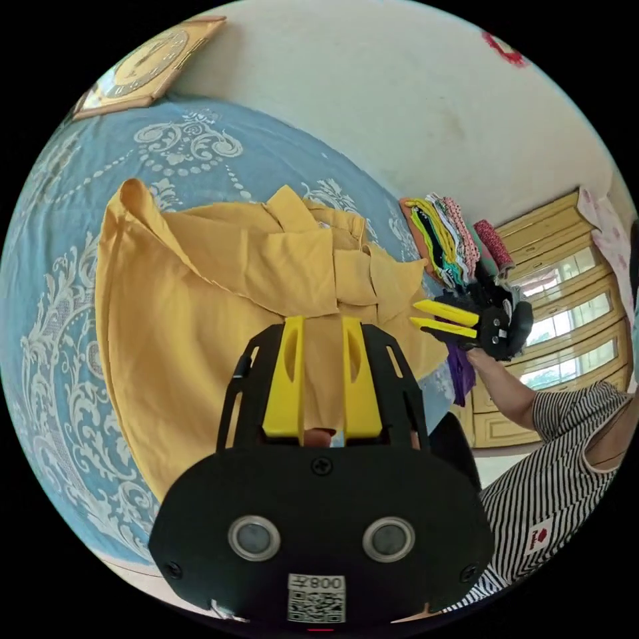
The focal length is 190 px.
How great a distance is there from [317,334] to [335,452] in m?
0.331

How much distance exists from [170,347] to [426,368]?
2.585ft

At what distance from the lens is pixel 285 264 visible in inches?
14.93

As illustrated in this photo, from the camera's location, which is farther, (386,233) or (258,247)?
(386,233)

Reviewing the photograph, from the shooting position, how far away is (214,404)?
0.229 metres

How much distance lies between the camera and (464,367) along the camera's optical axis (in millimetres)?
970

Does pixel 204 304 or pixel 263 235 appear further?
pixel 263 235

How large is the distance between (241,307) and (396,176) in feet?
4.993

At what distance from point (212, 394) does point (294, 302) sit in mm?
223

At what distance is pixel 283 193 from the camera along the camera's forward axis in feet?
1.324

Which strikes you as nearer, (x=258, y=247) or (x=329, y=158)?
(x=258, y=247)

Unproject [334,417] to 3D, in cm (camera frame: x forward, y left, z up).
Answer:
(34.2, -2.6, -17.9)

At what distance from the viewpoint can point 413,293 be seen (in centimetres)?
73.7

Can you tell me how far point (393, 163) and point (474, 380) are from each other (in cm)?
170.2

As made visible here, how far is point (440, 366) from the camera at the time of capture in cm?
81.9

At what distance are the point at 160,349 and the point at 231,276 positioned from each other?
0.166 meters

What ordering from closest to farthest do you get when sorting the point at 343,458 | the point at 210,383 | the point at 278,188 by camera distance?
the point at 343,458
the point at 210,383
the point at 278,188

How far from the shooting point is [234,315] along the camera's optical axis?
11.32 inches

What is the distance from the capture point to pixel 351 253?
17.61 inches

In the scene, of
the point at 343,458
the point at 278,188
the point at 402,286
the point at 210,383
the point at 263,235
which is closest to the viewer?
the point at 343,458

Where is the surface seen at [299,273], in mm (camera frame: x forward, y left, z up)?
(389, 46, 110)

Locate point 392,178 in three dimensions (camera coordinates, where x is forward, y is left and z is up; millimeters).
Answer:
(1113, -545, 1118)

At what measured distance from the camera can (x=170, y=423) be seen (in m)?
0.182
